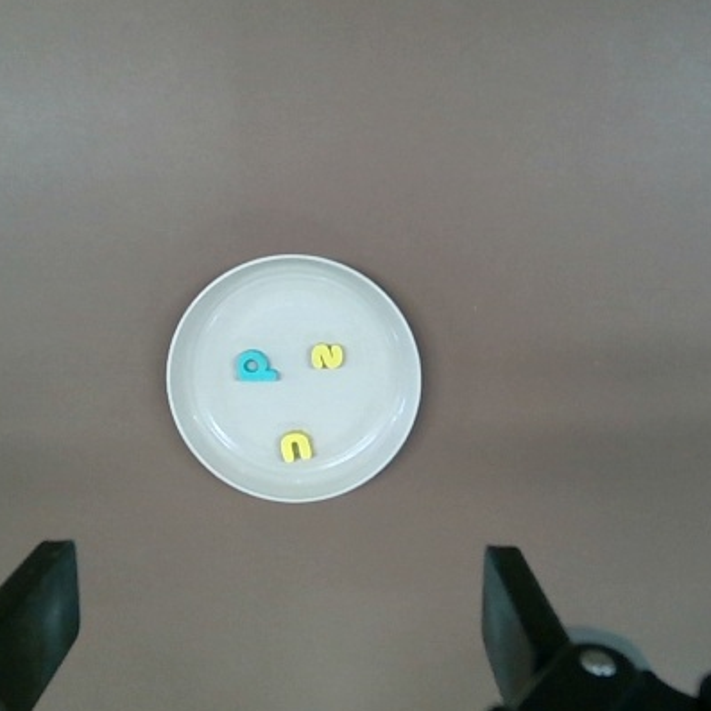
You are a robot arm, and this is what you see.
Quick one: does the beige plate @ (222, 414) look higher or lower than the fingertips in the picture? higher
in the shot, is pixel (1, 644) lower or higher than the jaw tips lower
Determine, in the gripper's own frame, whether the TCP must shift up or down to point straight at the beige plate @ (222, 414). down
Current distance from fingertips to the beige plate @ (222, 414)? about 16.0 inches
